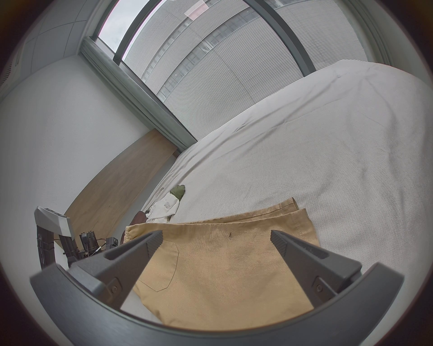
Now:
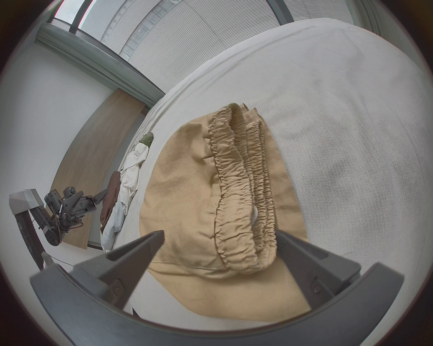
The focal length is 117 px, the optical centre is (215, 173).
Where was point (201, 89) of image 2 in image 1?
[237, 152]
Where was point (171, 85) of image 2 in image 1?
[203, 133]
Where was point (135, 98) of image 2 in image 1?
[169, 140]
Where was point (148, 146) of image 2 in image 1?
[179, 199]
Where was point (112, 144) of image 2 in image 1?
[141, 181]
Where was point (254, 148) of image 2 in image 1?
hidden
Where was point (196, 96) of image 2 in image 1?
[232, 160]
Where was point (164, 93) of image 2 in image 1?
[196, 140]
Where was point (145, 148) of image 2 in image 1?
[176, 201]
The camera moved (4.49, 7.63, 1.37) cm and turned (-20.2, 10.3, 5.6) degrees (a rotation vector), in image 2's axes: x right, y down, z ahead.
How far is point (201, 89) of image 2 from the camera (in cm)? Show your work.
Match in image 1: (237, 152)
Lens distortion: too large to triangulate
Estimated depth ≈ 36.5 cm
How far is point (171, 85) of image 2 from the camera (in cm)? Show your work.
Match in image 1: (203, 133)
Lens distortion: too large to triangulate
Estimated depth ≈ 101.2 cm
